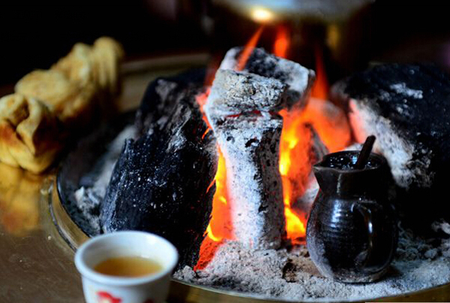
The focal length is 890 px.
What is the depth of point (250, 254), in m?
0.700
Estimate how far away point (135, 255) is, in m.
0.593
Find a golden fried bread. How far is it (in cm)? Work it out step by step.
Location: (49, 88)
Opposite edges: (18, 82), (76, 94)
Size in the image = √((76 - 18)² + (94 - 82)²) = 59 px
Real size ≈ 5.9 cm
Depth = focal length · real size / size in the image = 890 · 5.9 / 59 = 89.0 cm
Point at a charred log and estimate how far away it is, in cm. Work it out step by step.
Location: (165, 175)
Opposite edges: (178, 82), (178, 265)
Size in the image = 265 - 82 = 183 px
Real size ≈ 14.3 cm
Depth = focal length · real size / size in the image = 890 · 14.3 / 183 = 69.5 cm
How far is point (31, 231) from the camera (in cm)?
71.4
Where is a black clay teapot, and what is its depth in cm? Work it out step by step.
Location: (352, 219)
Opposite edges: (352, 151), (352, 282)
Size in the image = 282 - 151 = 131 px
Real size ≈ 9.5 cm
Depth = focal length · real size / size in the image = 890 · 9.5 / 131 = 64.5 cm
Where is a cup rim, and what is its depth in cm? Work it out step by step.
Location: (118, 279)
Opposite edges: (75, 262), (177, 259)
Size in the image = √((177 - 75)² + (262 - 259)²) = 102 px
Real size ≈ 6.4 cm
Depth = focal length · real size / size in the image = 890 · 6.4 / 102 = 55.8 cm
